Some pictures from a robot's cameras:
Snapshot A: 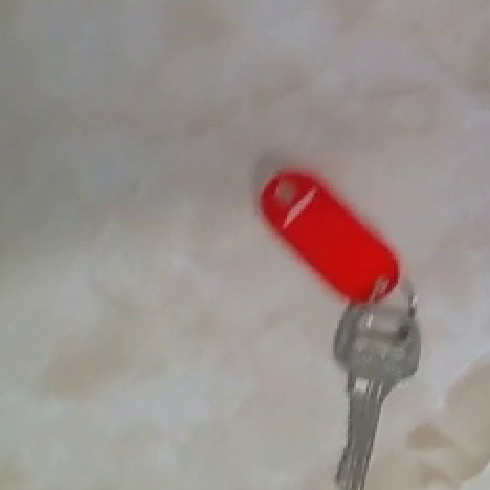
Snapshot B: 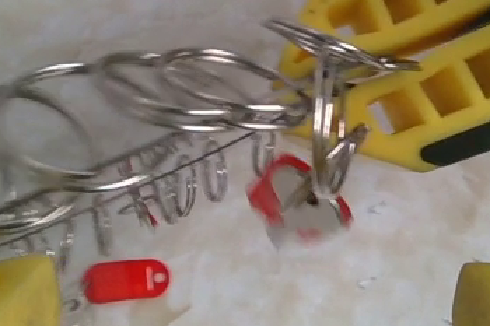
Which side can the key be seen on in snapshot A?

right

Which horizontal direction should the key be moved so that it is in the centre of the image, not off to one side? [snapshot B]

right

